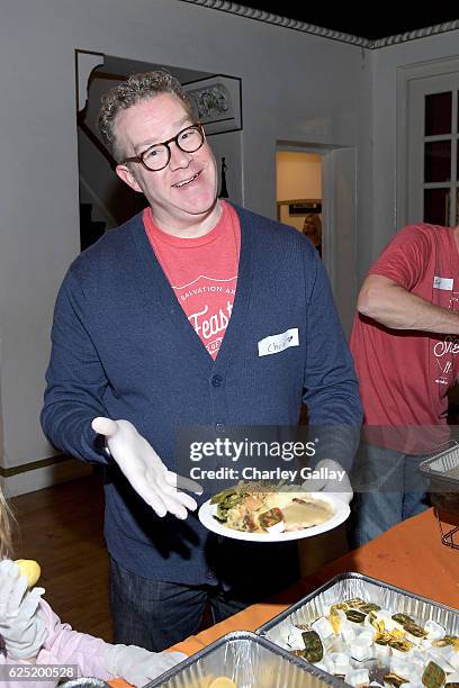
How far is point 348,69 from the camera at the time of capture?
5.70 metres

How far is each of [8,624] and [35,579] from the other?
0.19ft

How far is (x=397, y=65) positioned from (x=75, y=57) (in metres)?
2.90

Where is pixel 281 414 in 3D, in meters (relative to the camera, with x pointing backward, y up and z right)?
(-1.57, -0.16, 0.12)

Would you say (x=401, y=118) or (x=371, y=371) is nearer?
(x=371, y=371)

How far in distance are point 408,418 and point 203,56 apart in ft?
11.0

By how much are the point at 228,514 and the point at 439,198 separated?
197 inches

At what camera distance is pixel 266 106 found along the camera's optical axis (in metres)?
5.09

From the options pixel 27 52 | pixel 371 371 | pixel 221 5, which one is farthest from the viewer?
pixel 221 5

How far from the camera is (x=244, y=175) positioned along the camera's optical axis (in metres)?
5.02

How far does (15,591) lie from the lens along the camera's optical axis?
2.70ft

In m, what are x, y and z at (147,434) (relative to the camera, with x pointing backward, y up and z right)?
(-1.52, -0.19, -0.18)

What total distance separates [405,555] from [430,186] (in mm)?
4684

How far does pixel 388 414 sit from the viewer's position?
214cm

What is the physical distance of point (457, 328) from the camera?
6.59ft

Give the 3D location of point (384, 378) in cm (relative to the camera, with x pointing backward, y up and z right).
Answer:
(-215, -10, 47)

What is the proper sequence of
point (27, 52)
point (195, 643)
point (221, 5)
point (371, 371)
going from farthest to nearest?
point (221, 5) → point (27, 52) → point (371, 371) → point (195, 643)

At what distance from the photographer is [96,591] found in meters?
2.89

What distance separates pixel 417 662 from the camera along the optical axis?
3.62ft

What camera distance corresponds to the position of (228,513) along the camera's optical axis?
1183 mm

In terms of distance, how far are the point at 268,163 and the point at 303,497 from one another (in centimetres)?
425

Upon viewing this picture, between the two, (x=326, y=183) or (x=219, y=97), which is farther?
(x=326, y=183)

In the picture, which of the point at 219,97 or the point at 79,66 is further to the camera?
the point at 219,97
